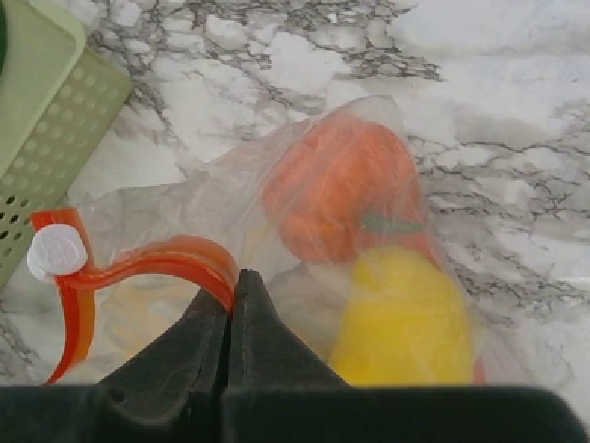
Input: Let me know the depth of the spot at (474,247). Roughly is fine.
Output: ~15 inches.
Input: What is the depth separation between the spot at (236,371) and the spot at (580,41), the farther of the two? Roughly is fine.
Output: ~12 inches.
Input: Estimate how far the spot at (436,189) lies from the spot at (236,371) in the physical scene. Roughly is fine.
Output: ~13 inches.
Input: How far is the spot at (153,156) from me, looking through this camera? Roughly is fine.
Output: ~18 inches.
Input: nearer the camera? the spot at (436,189) or the spot at (448,318)
Output: The spot at (448,318).
Input: From the camera, how far is the spot at (536,30)? Roughly is fine.
Output: ~15 inches.
Input: Measure the spot at (536,30) to the spot at (448,318), straight line. Roughly is fine.
Output: ~9 inches.
